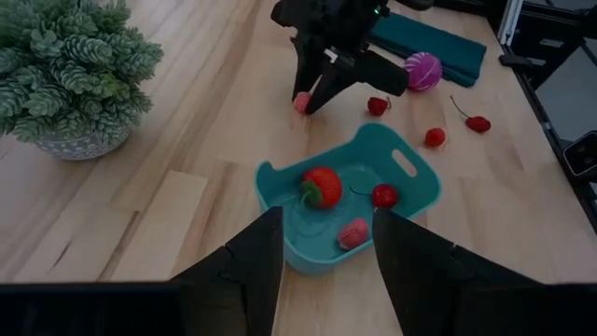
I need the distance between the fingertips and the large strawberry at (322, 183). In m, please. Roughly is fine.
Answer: 0.17
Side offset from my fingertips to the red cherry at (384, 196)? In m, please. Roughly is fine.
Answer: 0.07 to the right
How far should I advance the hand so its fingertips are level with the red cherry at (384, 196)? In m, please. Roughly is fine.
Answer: 0.18
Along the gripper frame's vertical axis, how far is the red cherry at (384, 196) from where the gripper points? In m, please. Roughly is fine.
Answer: 0.07 down
